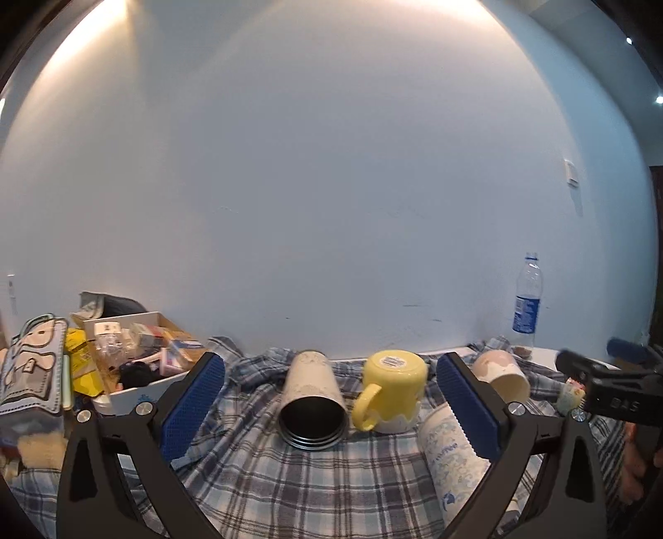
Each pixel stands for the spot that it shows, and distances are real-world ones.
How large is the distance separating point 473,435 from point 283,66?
0.650m

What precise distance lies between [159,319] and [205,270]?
155 mm

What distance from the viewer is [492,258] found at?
0.534 metres

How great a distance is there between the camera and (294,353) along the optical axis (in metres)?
0.456

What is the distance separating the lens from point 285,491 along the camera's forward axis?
0.612ft

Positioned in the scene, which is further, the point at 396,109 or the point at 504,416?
the point at 396,109

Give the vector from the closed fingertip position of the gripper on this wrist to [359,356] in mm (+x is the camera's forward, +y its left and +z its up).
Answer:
(392, -60, -130)

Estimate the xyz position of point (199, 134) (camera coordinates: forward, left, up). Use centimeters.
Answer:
(41.7, 27.4, 30.2)

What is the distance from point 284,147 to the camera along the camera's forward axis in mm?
446

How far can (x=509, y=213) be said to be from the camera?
52.4 cm

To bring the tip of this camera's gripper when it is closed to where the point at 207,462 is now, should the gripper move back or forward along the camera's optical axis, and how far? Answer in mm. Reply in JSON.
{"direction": "forward", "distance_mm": 64}

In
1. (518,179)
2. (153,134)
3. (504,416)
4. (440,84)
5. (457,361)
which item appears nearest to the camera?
(504,416)

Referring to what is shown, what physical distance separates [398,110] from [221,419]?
65.4 cm

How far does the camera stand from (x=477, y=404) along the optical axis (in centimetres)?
7.1

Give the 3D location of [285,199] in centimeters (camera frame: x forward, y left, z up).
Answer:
(46.1, 8.5, 15.1)

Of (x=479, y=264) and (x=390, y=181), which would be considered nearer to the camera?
(x=390, y=181)

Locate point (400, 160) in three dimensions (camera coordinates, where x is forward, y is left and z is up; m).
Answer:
(0.475, -0.145, 0.246)

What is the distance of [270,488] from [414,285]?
450mm

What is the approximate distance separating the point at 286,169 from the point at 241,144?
11.0 cm

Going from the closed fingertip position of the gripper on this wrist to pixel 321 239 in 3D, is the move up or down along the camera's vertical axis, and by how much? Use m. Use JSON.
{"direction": "up", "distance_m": 0.111}

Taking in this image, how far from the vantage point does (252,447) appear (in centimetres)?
24.3

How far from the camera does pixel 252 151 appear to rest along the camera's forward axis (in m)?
0.439

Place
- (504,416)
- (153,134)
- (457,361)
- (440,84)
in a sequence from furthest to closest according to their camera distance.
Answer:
(440,84) → (153,134) → (457,361) → (504,416)

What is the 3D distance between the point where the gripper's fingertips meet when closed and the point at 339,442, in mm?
212

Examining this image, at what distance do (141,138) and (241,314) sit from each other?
0.476m

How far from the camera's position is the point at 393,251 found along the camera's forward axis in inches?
19.70

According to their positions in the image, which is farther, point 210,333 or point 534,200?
point 534,200
